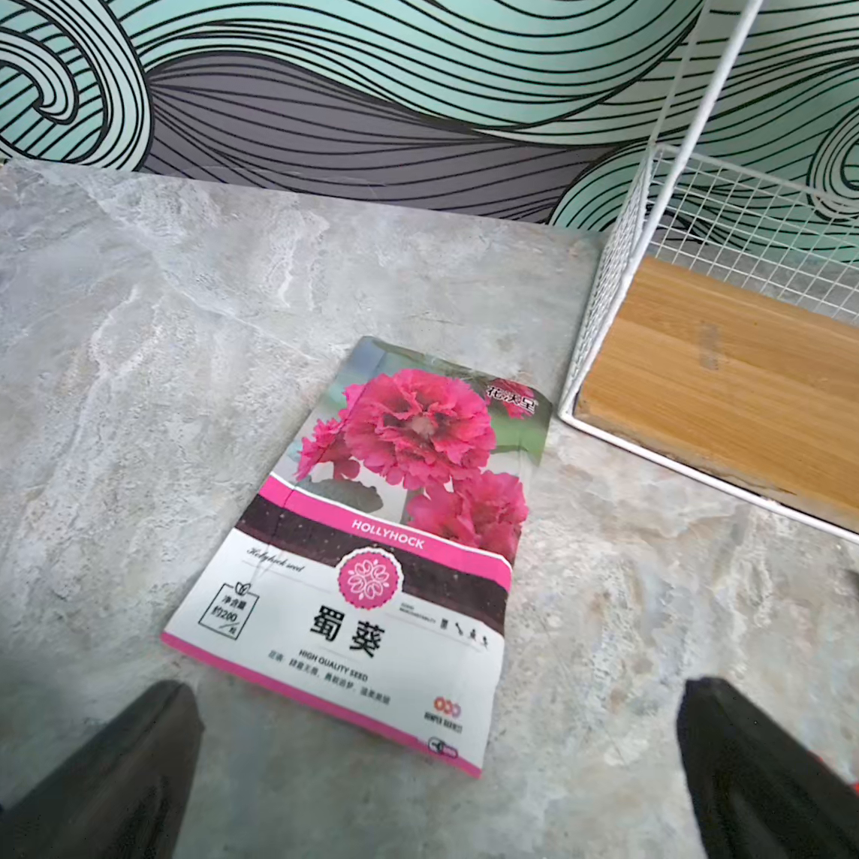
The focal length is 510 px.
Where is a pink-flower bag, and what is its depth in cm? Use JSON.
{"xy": [345, 604], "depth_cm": 18.6}
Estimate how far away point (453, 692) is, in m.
0.17
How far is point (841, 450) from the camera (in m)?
0.28
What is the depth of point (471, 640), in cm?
18.5
